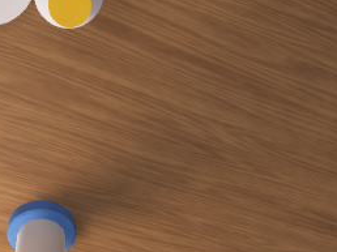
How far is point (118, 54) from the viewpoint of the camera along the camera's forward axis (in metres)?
0.450

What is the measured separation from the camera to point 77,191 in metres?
0.526

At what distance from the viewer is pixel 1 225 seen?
528 mm

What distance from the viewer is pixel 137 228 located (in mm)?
577
